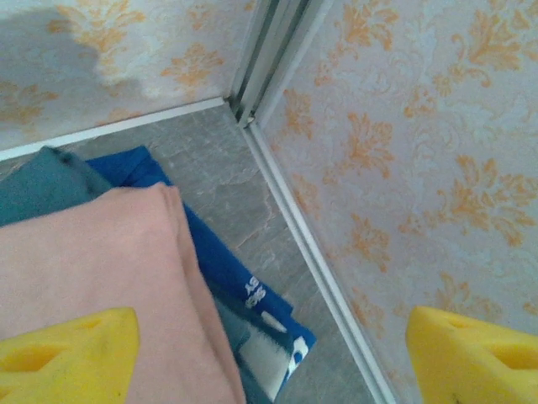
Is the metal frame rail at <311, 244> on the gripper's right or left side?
Right.
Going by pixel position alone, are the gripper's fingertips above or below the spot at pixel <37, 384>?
Above.
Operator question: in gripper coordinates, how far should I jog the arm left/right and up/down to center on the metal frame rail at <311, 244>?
Right by 1.7 inches, down by 5.1 inches.
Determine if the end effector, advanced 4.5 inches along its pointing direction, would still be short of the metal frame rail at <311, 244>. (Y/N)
Y.
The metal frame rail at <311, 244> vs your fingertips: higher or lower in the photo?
Higher.
